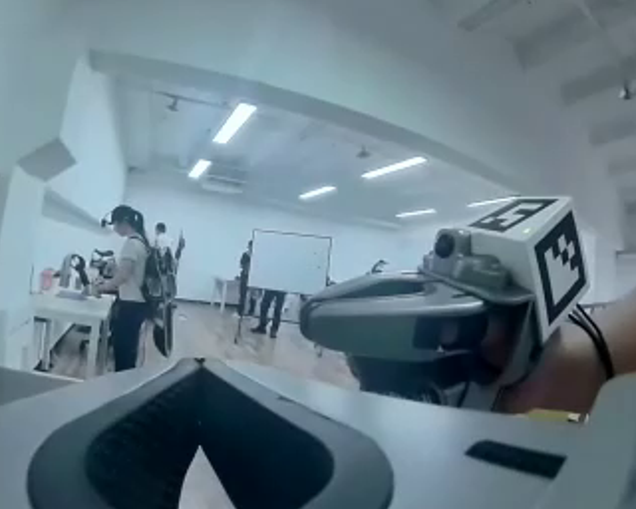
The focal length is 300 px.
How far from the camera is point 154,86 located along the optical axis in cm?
277.8

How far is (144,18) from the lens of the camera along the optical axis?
3.494ft

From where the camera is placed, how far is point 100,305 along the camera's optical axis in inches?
69.68

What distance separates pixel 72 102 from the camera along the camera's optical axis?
88.9 cm

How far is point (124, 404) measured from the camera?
7.0cm

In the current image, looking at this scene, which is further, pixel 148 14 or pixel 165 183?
pixel 165 183

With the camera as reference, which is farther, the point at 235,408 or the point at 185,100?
the point at 185,100

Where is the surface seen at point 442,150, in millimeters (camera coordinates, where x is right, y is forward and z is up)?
(1002, 2354, 767)

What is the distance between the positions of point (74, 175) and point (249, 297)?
12.583 feet

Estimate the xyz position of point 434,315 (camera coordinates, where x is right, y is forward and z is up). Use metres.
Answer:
(0.063, 0.171, -0.033)

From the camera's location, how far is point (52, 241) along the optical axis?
1.849 metres

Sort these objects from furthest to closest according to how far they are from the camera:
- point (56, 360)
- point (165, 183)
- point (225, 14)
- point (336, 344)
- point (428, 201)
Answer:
point (428, 201) > point (165, 183) > point (56, 360) > point (225, 14) > point (336, 344)

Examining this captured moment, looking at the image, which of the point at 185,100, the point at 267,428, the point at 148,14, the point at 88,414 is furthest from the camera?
the point at 185,100

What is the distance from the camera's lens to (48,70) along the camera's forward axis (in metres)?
0.748

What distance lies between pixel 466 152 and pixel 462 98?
1.525 ft

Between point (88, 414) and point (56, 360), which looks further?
point (56, 360)

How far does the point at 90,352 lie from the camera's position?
1478 millimetres

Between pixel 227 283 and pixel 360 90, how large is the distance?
4.107 m

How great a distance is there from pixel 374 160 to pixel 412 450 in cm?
519.6

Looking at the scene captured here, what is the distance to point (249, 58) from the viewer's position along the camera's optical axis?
1410 mm

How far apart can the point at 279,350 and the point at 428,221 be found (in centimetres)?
375.1

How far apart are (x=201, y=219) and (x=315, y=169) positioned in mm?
2199

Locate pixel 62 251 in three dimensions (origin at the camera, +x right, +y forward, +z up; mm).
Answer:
(-2414, 2171, -51)
